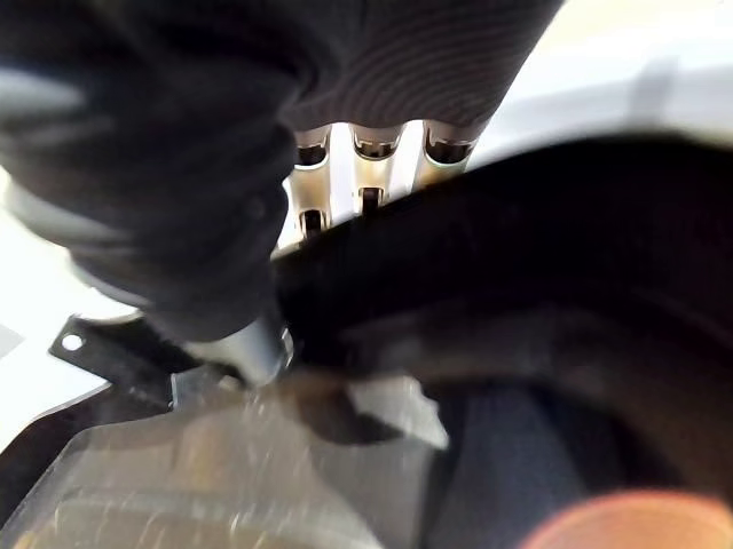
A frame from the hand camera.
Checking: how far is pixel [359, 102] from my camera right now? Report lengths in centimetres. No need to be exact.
8
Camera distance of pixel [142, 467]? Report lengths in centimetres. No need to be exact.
13
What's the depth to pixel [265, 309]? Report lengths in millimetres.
90
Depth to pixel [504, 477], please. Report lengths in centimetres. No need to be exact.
12
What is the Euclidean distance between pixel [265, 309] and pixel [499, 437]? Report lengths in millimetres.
99
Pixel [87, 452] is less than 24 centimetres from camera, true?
Yep
